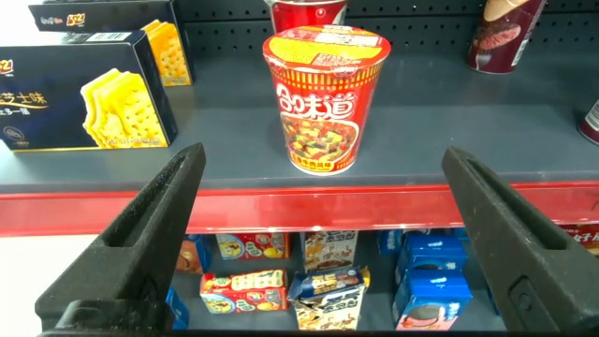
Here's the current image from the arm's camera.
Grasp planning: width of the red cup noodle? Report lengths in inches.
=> The red cup noodle is roughly 2.8 inches across.
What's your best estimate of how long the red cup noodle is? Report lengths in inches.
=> The true length of the red cup noodle, not its pixel size, is 4.4 inches.
